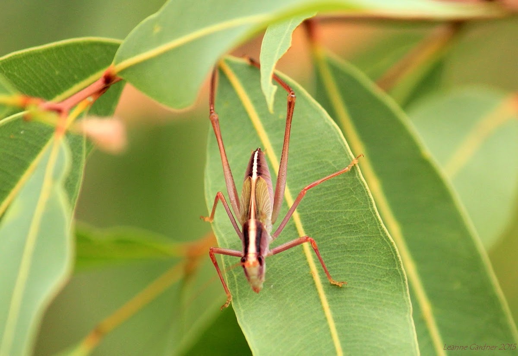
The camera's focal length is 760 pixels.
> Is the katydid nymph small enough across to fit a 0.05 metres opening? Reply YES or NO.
YES
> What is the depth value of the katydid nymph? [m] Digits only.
0.11
